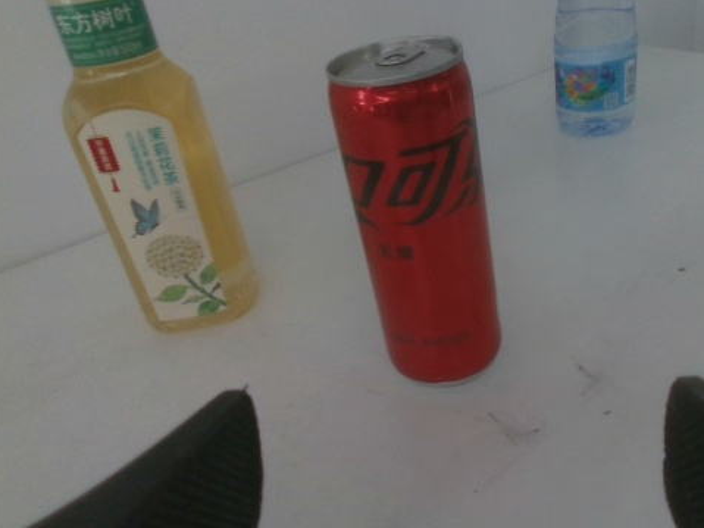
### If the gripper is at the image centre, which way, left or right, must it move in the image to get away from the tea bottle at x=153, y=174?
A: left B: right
B: right

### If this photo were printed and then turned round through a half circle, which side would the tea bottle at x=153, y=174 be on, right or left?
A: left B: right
B: right

